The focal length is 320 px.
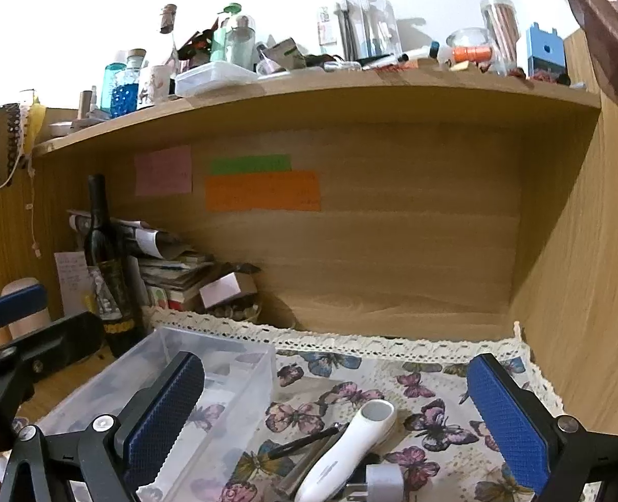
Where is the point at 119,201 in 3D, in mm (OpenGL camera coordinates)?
(-410, 110, -589)

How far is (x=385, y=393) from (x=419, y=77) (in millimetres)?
341

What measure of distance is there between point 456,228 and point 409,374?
0.742 feet

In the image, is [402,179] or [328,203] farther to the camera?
[328,203]

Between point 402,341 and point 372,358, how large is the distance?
50mm

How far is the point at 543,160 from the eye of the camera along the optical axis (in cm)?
31.4

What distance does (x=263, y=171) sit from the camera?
19.59 inches

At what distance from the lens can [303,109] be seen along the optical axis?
32.3cm

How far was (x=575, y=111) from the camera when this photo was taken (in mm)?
202

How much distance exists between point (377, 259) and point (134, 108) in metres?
0.417

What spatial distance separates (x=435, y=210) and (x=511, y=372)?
0.260 meters

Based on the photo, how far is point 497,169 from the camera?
0.399 metres

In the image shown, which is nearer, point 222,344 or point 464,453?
point 464,453

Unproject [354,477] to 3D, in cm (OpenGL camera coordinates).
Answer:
(3.6, -19.5, -22.0)

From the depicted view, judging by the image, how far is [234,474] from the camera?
9.24 inches

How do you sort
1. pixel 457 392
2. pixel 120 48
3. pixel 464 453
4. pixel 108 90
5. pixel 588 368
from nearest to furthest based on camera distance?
pixel 588 368 < pixel 464 453 < pixel 457 392 < pixel 108 90 < pixel 120 48

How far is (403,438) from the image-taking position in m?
0.271

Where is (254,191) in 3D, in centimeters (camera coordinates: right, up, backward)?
(-9.0, 9.8, -51.0)

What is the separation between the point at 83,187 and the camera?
1.632ft

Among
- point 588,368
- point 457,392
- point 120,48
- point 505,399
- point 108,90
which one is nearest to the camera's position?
point 505,399

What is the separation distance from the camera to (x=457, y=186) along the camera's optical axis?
1.393 ft

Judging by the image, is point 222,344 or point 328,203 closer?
point 222,344

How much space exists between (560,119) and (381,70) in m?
0.214
